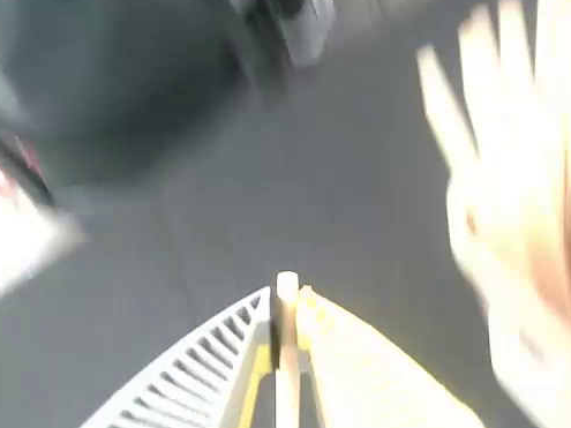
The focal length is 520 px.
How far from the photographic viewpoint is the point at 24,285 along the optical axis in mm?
479

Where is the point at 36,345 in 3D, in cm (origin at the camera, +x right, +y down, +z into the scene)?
(-20.5, 10.8, 44.0)

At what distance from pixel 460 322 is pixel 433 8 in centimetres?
27.1

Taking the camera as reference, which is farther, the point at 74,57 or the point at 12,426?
the point at 74,57

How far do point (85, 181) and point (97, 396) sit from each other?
14.40 inches

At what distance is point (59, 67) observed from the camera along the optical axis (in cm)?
56.3

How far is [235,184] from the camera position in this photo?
1.436 feet

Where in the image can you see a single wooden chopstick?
(287, 410)

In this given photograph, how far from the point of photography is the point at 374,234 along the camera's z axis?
36.8 cm

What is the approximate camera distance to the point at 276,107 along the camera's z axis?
1.509 ft

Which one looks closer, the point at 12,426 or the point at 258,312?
the point at 258,312

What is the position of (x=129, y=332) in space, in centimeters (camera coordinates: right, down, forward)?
(-12.0, 9.2, 41.0)

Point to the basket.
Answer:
(547, 375)

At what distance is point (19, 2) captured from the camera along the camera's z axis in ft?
1.675

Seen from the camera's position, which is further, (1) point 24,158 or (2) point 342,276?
(1) point 24,158

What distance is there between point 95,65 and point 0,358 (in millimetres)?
310

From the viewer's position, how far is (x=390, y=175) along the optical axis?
15.16 inches

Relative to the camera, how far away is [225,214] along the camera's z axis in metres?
0.428

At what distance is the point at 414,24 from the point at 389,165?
0.138 metres
